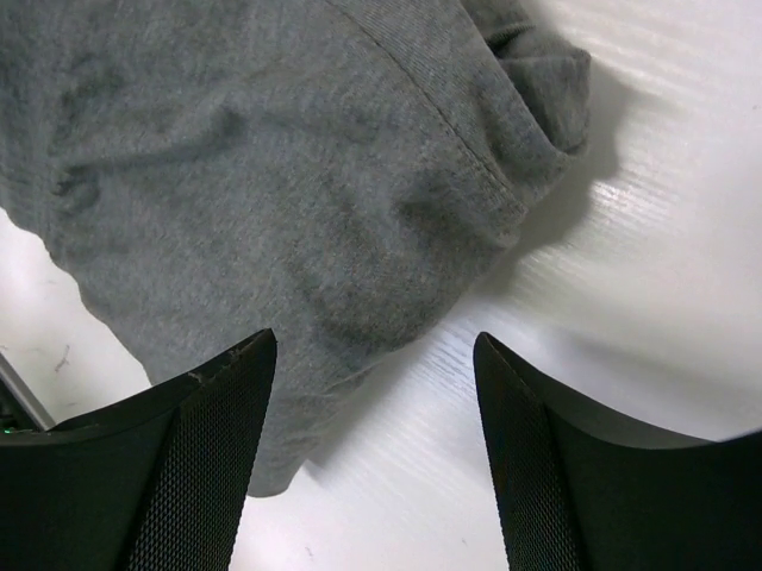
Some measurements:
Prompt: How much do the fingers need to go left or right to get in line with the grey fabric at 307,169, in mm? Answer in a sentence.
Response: The side-to-side move that centers the gripper on the grey fabric at 307,169 is 23 millimetres left.

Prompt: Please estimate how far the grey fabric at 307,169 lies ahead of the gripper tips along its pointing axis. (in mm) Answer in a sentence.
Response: Only counting the approach direction, the grey fabric at 307,169 is forward of the fingertip plane by 49 millimetres.

